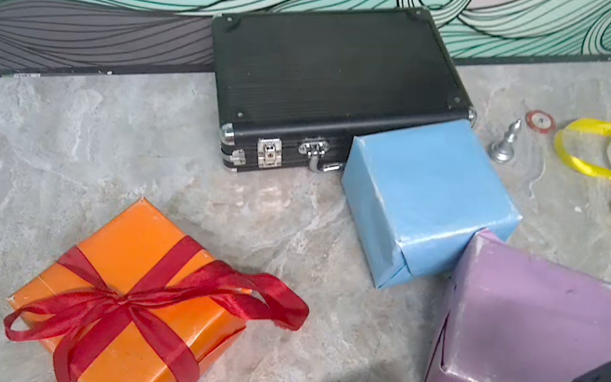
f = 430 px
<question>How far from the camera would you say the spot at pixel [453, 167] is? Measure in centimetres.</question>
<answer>43.5</answer>
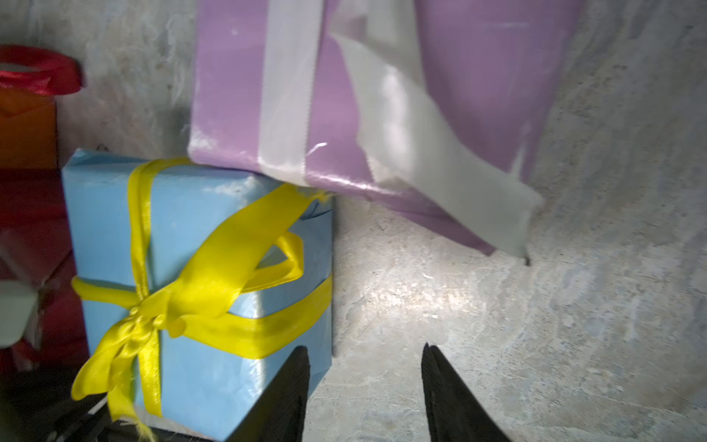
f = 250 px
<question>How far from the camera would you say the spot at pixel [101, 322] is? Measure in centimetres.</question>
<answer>15.4</answer>
